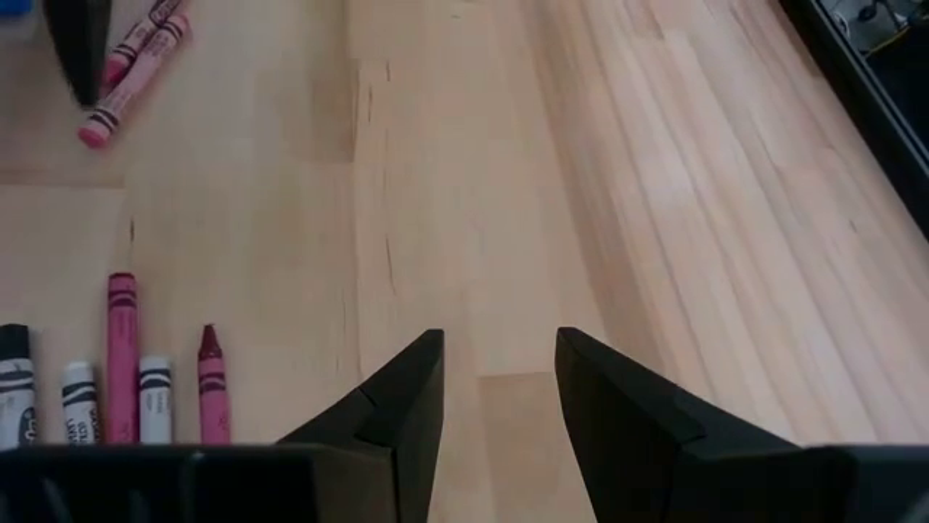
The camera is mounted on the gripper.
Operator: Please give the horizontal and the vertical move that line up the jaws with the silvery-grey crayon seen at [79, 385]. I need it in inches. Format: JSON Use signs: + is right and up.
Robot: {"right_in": -5.3, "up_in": -1.3}
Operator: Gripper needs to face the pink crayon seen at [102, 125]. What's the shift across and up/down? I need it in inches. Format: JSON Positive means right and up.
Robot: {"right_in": -6.2, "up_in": 1.6}
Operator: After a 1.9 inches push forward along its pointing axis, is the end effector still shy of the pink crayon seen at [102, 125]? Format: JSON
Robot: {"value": true}
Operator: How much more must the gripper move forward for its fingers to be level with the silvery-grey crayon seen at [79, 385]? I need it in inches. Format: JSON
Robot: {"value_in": 1.2}
